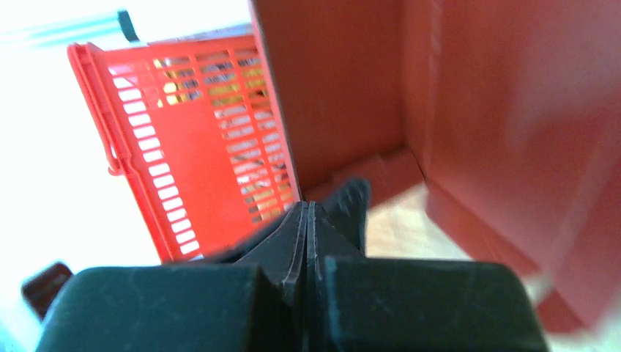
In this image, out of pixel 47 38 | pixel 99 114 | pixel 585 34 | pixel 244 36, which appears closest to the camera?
pixel 585 34

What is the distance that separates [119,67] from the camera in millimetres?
368

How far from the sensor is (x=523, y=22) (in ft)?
0.341

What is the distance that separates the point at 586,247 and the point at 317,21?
0.135 m

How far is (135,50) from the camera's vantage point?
1.225ft

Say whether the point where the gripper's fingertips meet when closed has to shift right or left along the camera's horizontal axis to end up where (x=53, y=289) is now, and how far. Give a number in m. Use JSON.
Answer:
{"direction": "left", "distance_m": 0.106}

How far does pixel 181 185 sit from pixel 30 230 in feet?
1.622

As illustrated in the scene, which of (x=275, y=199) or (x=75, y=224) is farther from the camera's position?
(x=75, y=224)

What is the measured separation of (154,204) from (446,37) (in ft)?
1.216

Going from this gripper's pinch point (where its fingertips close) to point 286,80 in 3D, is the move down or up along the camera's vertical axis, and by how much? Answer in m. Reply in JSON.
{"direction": "up", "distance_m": 0.061}

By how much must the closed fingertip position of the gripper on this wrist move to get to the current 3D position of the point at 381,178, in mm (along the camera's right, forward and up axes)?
(49, 32, 16)

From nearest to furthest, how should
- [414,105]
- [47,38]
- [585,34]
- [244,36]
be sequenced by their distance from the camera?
[585,34], [414,105], [244,36], [47,38]

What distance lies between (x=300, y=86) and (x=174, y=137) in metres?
0.296

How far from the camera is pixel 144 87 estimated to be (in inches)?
14.90

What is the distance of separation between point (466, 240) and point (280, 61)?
0.136m

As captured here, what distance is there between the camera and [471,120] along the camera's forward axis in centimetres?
14.0

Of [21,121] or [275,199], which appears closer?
[275,199]

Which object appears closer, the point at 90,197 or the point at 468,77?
the point at 468,77

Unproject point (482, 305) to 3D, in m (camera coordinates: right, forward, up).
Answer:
(0.018, 0.031, -0.013)

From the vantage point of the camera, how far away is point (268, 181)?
1.457ft

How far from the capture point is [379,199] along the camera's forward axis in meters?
0.181

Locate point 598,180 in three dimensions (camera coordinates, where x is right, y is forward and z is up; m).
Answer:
(0.092, 0.098, -0.002)

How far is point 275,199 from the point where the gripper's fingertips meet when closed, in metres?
0.304

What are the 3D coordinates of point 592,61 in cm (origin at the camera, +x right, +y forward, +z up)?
(8.2, 8.9, 3.2)

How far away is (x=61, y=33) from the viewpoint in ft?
2.123

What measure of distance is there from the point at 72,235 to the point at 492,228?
79.1cm

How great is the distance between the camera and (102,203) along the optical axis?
678 millimetres
